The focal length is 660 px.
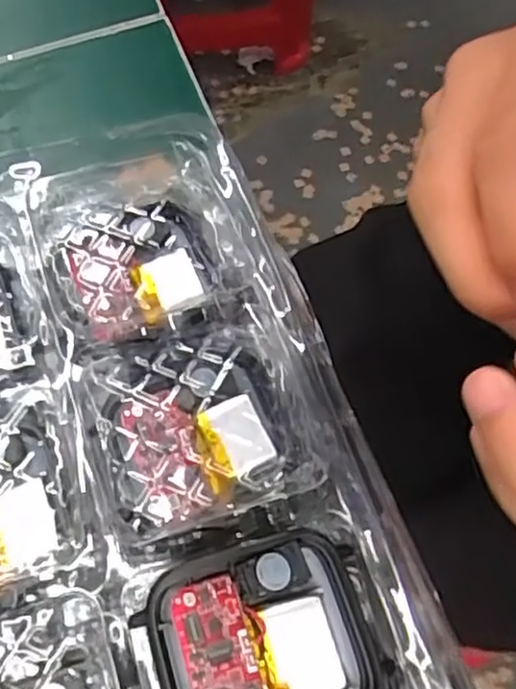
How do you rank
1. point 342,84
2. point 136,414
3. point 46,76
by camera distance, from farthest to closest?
point 342,84
point 46,76
point 136,414

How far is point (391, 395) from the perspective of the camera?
376mm

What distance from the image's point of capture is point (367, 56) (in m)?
1.267

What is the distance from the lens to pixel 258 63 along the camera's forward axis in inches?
47.29

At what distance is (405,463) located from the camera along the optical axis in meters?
0.387

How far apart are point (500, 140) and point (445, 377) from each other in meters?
0.223

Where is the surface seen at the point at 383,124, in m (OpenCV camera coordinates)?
(0.224, -0.396, 1.184)

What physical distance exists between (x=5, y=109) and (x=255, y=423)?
0.646 feet

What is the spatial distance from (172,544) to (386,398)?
234mm

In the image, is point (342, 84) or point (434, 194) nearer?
point (434, 194)

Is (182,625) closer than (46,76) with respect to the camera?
Yes

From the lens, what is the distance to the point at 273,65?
1219 mm

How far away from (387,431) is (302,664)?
23.5 centimetres

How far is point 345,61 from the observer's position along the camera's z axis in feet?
4.128

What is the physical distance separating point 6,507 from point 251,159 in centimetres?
105.5

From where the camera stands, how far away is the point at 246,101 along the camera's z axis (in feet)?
3.946

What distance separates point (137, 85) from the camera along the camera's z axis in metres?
0.295

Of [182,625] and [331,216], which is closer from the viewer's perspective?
[182,625]

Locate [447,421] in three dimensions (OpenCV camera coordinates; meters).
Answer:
(0.099, 0.038, 0.382)

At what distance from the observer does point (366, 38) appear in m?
1.287

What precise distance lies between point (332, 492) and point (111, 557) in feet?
0.174

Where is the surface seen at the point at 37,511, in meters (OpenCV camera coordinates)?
(-0.053, 0.039, 0.161)

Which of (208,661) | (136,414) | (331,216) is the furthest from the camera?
(331,216)
